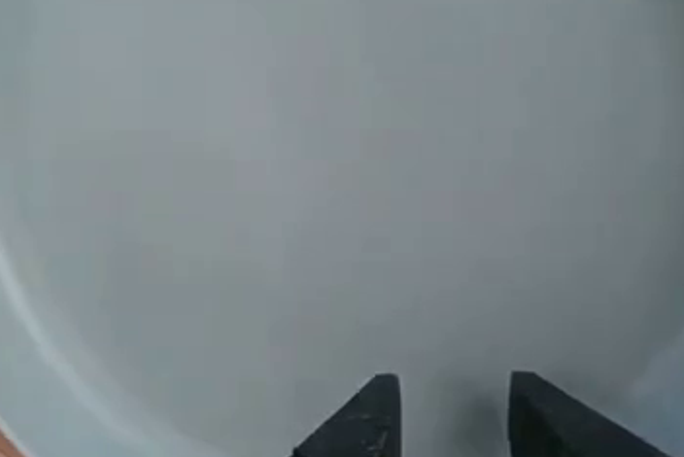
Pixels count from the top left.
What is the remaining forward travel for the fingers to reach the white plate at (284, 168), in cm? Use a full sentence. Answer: In the pointing direction, the distance still to close between the jaws and the white plate at (284, 168) is 3.5 cm.
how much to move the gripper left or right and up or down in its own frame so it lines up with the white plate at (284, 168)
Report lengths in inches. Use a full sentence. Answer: Aligning the claw with the white plate at (284, 168) in the gripper's own frame takes 1.4 in to the left and 1.3 in up.
